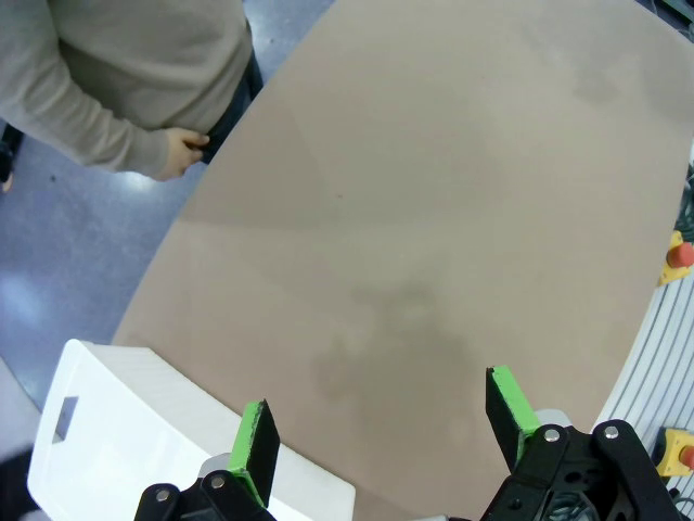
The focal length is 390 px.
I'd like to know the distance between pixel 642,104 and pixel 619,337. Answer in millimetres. around 351 mm
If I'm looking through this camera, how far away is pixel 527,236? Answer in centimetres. around 43.7 cm
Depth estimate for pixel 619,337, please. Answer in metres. around 0.406 m
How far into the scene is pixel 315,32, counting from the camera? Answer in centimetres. around 51.3 cm
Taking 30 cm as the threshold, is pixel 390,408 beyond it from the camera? yep
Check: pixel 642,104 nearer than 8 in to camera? nope
